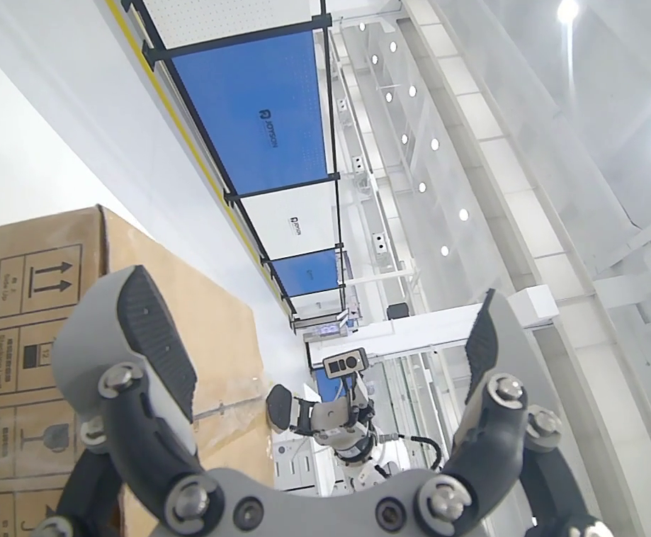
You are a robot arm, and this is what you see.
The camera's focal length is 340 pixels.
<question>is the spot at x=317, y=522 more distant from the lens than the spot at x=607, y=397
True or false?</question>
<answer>False</answer>
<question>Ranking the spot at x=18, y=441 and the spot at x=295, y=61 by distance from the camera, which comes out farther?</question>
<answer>spot at x=295, y=61</answer>
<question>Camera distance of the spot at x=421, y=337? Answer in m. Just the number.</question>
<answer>5.96</answer>
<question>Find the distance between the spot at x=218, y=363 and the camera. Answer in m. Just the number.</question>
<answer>0.30</answer>
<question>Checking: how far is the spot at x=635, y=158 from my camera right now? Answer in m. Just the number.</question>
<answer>3.83</answer>
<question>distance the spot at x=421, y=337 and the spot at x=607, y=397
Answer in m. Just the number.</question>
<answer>2.66</answer>
